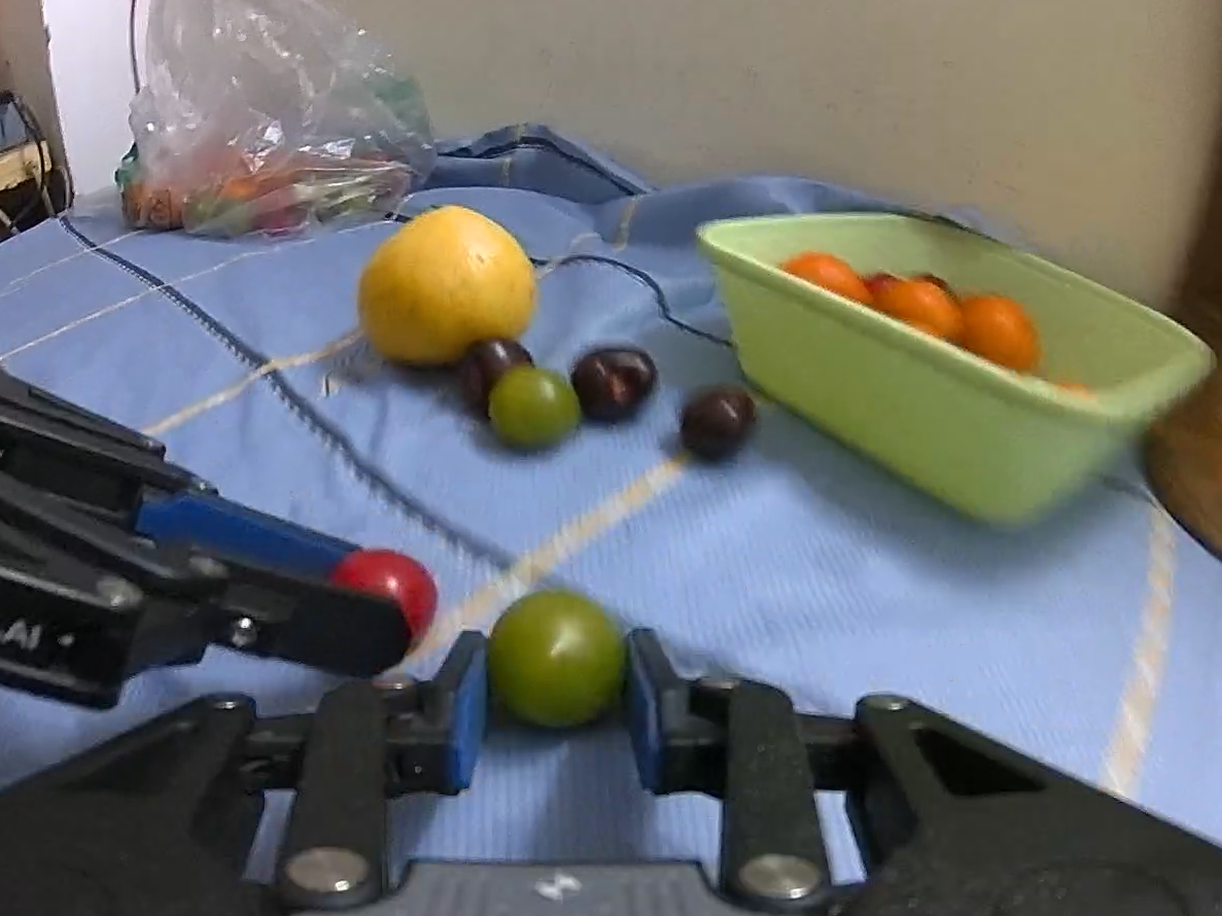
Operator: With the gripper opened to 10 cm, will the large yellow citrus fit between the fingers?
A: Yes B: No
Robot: A
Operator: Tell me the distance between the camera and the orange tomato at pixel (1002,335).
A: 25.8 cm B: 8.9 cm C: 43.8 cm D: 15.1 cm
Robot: A
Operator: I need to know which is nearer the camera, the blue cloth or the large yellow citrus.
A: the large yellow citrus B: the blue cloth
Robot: B
